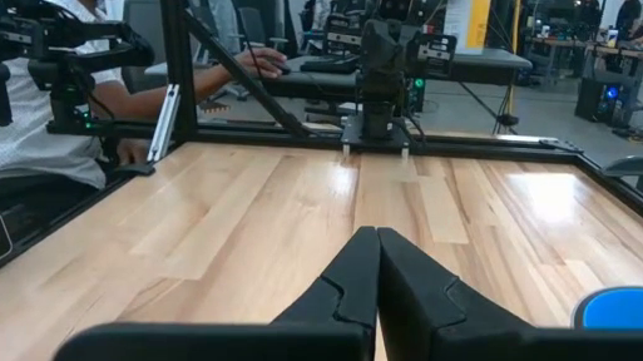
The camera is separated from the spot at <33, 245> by 44.9 centimetres.
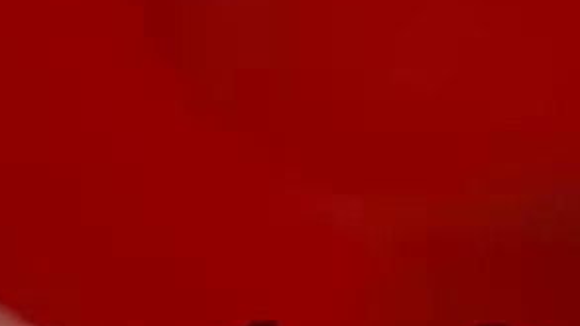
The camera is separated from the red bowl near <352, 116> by 14.6 centimetres.
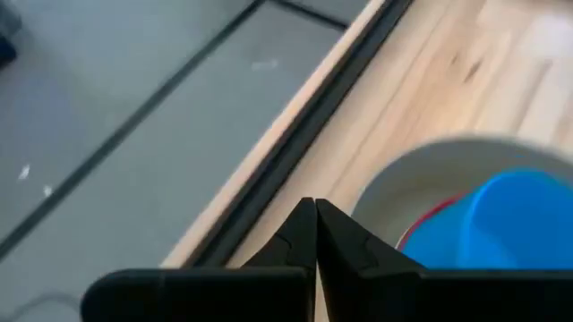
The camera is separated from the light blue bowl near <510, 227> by 13.6 centimetres.
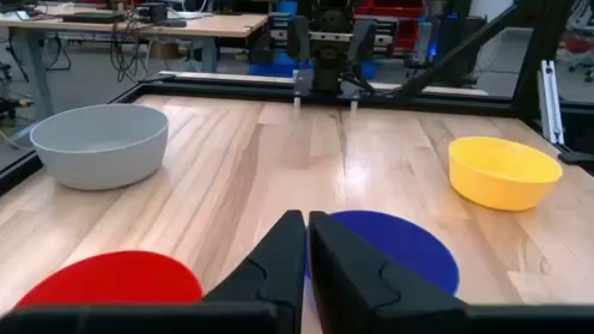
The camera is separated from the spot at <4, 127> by 270.9 centimetres.
